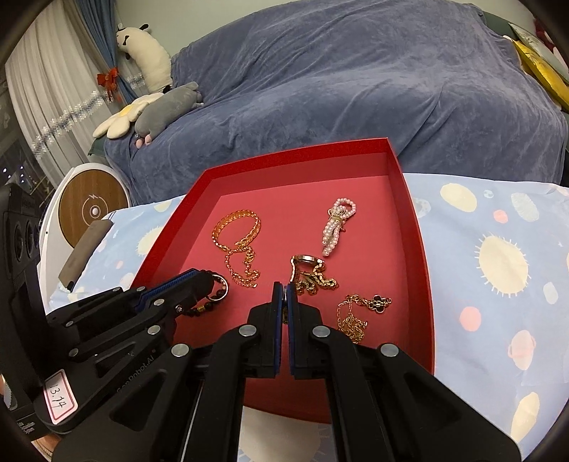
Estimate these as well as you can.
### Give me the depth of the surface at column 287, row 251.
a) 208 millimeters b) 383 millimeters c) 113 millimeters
a)

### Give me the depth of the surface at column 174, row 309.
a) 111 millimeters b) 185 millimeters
a)

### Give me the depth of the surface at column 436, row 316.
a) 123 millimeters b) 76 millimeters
a)

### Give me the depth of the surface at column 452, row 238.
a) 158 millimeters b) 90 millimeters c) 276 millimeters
a)

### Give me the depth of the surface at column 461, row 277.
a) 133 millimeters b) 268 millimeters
a)

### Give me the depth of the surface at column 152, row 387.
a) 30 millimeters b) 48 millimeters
b)

